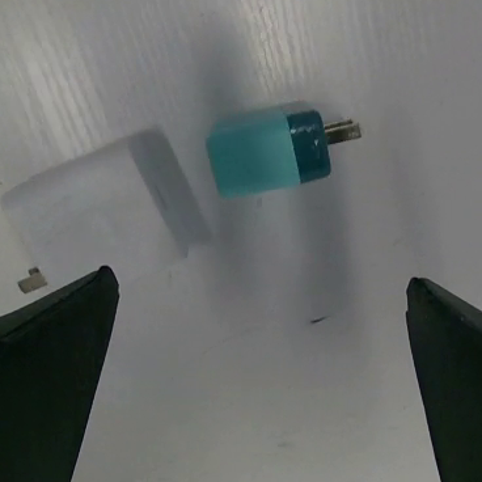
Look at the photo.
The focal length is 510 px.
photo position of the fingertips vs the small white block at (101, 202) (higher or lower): lower
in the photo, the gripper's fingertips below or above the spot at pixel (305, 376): above
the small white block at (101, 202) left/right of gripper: left
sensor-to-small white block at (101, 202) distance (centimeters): 19.9
